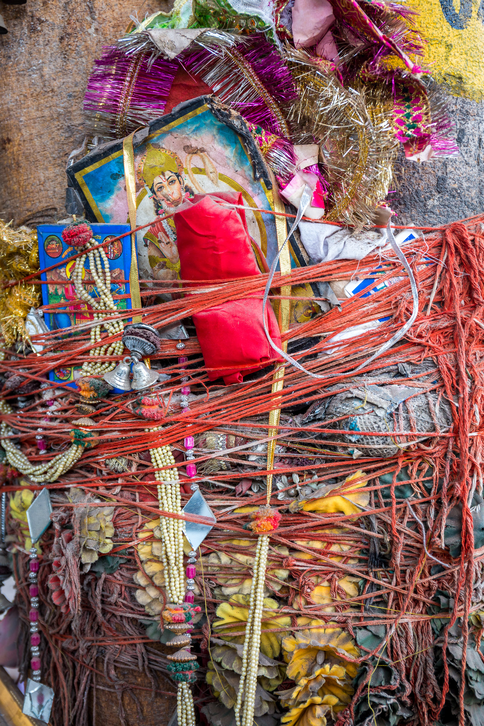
Measured across, the red cloth bundle located at (224, 261) comes to 2.9 in.
The real-world distance between the magenta tinsel garland located at (249, 81) and the white beaded necklace located at (170, 522) is approximately 17.8 in.
The physical width of the magenta tinsel garland located at (249, 81) comes out to 3.0 in.
